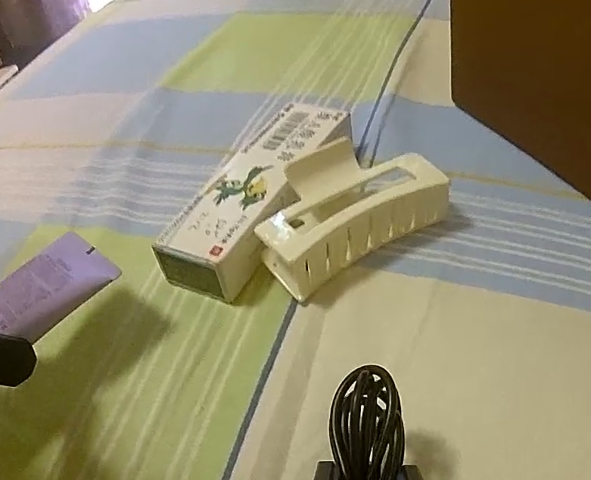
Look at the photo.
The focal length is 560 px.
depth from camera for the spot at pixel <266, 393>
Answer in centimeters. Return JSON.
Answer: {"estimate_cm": 21.0}
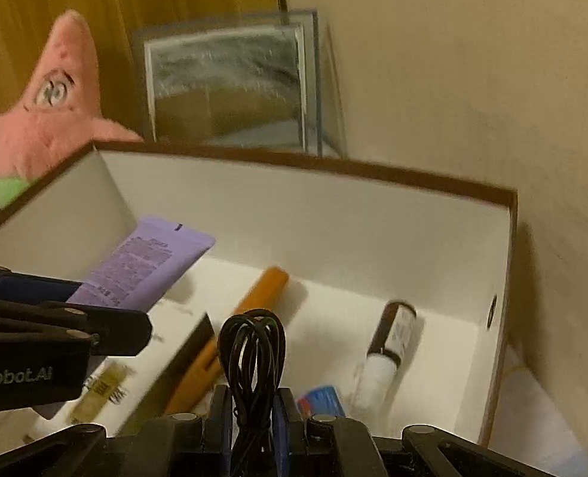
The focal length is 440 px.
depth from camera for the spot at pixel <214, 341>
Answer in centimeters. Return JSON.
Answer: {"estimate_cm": 28.1}
